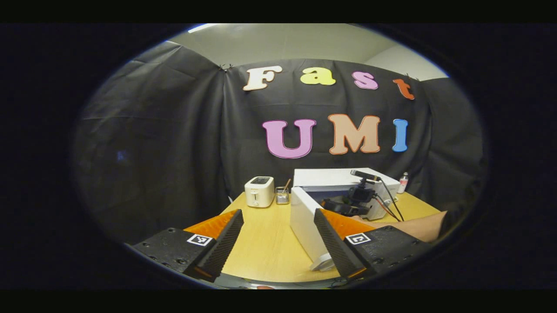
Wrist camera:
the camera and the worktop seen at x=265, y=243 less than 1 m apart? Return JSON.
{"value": true}
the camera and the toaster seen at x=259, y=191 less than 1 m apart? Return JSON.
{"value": true}
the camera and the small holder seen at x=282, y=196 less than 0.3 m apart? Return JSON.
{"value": false}
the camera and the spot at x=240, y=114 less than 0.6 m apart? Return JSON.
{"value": false}
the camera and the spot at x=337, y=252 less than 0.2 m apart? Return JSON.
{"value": true}
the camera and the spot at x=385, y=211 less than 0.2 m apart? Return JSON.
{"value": false}
